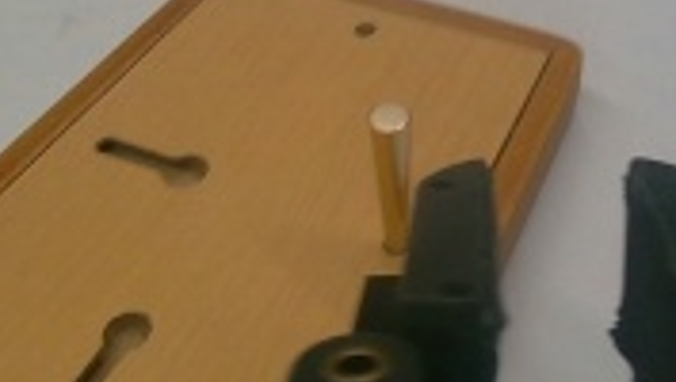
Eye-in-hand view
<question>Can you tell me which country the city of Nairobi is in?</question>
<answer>Nairobi is in Kenya.</answer>
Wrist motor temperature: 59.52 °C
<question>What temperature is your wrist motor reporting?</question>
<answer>My wrist motor is reporting 59.52 °C.</answer>
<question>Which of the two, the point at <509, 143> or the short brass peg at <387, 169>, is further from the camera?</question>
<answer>The point at <509, 143>.</answer>
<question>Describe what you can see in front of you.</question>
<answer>A wooden board with a raised rim, keyhole-shaped slots and a shiny gold-coloured peg lies on a pale surface, with dark gripper parts in the foreground.</answer>
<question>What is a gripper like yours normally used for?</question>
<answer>Grasping and holding objects.</answer>
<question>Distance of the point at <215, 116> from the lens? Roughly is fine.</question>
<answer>0.22 m.</answer>
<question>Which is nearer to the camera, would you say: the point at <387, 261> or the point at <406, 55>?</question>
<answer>The point at <387, 261>.</answer>
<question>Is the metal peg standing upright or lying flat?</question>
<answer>The metal peg is standing upright.</answer>
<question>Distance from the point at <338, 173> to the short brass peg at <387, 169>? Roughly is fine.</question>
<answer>0.04 m.</answer>
